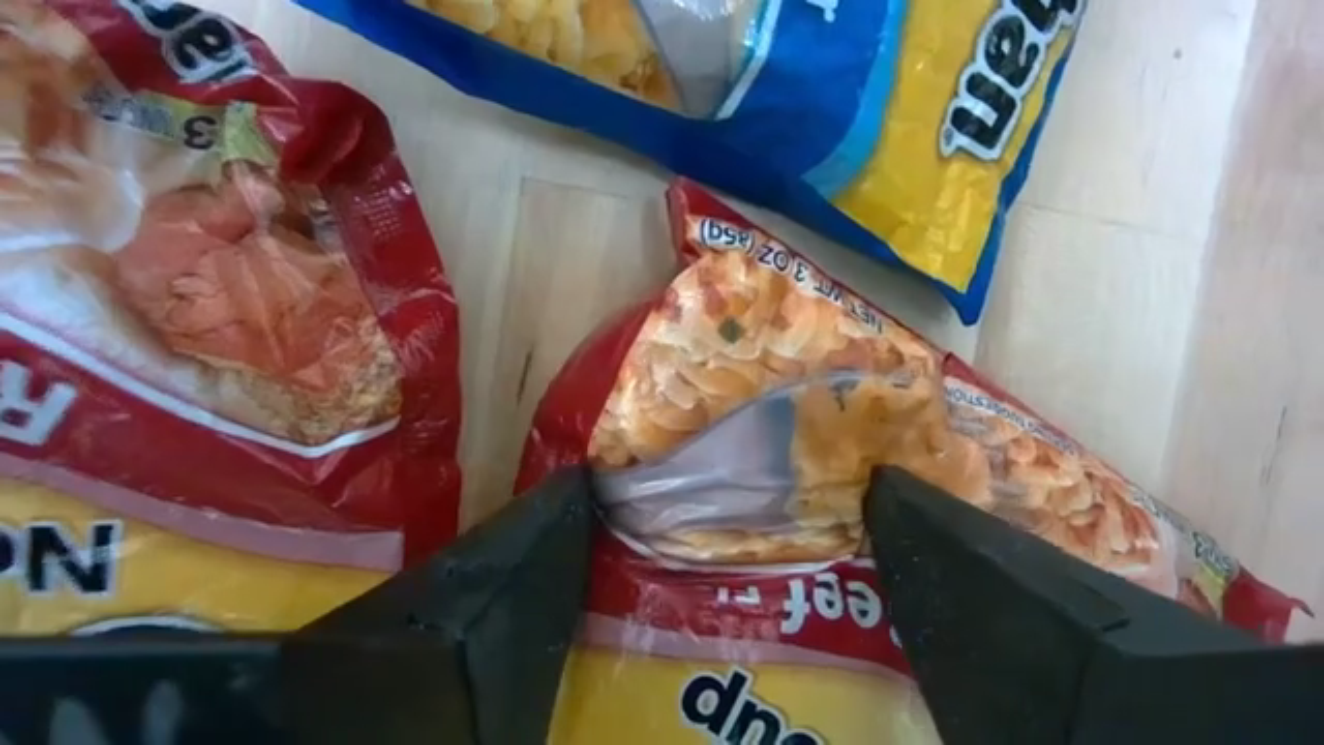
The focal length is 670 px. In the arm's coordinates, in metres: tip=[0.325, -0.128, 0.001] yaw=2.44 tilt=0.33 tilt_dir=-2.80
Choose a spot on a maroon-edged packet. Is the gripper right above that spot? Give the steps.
Maroon-edged packet: pixel (830, 448)
Where the gripper would land: (730, 495)
Gap right in the picture ~ 0.010 m
Gap up in the picture ~ 0.011 m
Picture right, in the arm's axes = (cos(yaw), sin(yaw)) = (cos(2.44), sin(2.44)) = (-0.764, 0.645)
Picture up, in the arm's axes = (-sin(yaw), cos(yaw)) = (-0.645, -0.764)
Move = gap right * picture right + gap up * picture up = 0.010 * (-0.764, 0.645) + 0.011 * (-0.645, -0.764) = (-0.015, -0.002) m
New position = tip + move = (0.325, -0.128) + (-0.015, -0.002) = (0.310, -0.130) m
Distance to move = sqrt((-0.015)**2 + (-0.002)**2) = 0.015 m
Lined up (within 0.02 m)? 0.015 < 0.02, so yes
